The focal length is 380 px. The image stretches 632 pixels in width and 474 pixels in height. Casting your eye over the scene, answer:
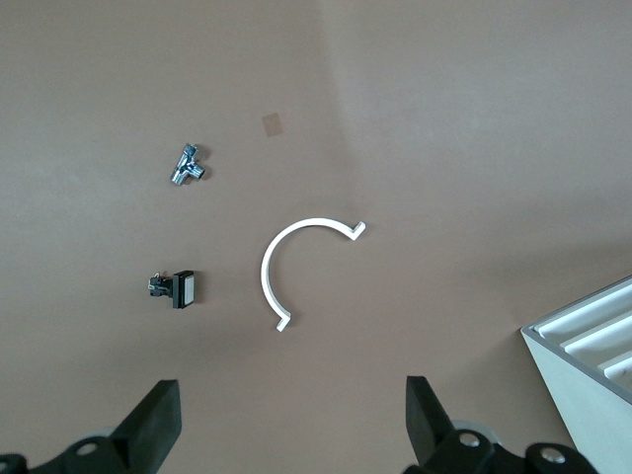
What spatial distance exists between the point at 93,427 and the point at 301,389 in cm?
33.4

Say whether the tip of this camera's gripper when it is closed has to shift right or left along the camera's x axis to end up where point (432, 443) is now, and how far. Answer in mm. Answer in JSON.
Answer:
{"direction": "right", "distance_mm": 44}

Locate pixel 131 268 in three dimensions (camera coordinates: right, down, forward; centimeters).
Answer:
(-27.9, 4.0, 56.8)

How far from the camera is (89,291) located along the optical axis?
1.877 feet

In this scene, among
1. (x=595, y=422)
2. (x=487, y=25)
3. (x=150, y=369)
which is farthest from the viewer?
(x=150, y=369)

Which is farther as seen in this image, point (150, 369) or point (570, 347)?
point (150, 369)

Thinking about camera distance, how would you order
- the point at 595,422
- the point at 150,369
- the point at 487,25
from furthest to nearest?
1. the point at 150,369
2. the point at 487,25
3. the point at 595,422

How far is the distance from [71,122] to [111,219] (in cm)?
14.6

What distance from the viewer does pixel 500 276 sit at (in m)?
0.574

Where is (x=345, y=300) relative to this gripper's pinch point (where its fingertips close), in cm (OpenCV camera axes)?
(4.9, 2.7, 41.3)

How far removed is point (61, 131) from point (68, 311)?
26.5 cm

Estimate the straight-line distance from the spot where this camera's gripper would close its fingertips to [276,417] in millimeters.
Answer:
487

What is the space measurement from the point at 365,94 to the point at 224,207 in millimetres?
259

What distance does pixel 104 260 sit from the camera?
0.566 meters

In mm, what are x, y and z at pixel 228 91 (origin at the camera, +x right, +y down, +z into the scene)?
(-128, -211, 537)

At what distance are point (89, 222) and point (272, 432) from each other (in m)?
0.424

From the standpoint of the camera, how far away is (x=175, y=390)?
0.147 meters

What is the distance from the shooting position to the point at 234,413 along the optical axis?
597mm

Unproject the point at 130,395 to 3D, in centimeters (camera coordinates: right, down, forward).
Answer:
(-29.4, 24.1, 59.2)

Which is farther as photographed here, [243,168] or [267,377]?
[267,377]

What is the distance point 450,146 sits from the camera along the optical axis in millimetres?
550

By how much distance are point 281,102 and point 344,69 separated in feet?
0.323

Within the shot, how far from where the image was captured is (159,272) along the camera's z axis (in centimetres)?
56.9

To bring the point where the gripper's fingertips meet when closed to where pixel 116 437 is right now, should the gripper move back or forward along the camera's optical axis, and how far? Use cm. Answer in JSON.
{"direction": "back", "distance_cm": 5.1}

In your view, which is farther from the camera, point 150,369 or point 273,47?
point 150,369

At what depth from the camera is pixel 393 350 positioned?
0.587m

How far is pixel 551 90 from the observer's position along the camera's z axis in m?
0.541
